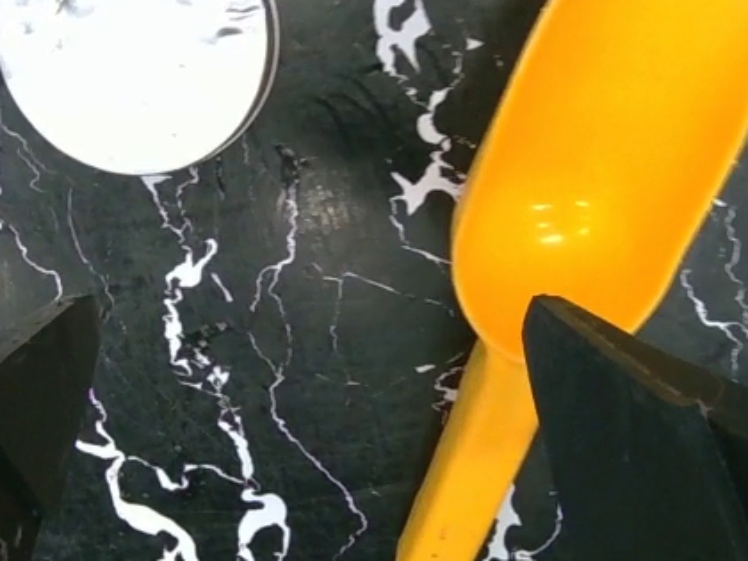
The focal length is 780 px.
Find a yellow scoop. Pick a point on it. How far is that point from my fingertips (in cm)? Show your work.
Where the fingertips would meet: at (310, 310), depth ≈ 14.9 cm
Yellow scoop: at (642, 77), depth ≈ 19.0 cm
Forward = object depth − fingertip depth = 19.0 − 14.9 = 4.1 cm
Right of the fingertips ≈ 8.1 cm
Down from the fingertips ≈ -5.2 cm
Distance = √(forward² + right² + down²) = √(4.1² + 8.1² + (-5.2)²) = 10.5 cm
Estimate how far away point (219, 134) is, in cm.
23.3
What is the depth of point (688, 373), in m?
0.101
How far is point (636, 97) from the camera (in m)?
0.194
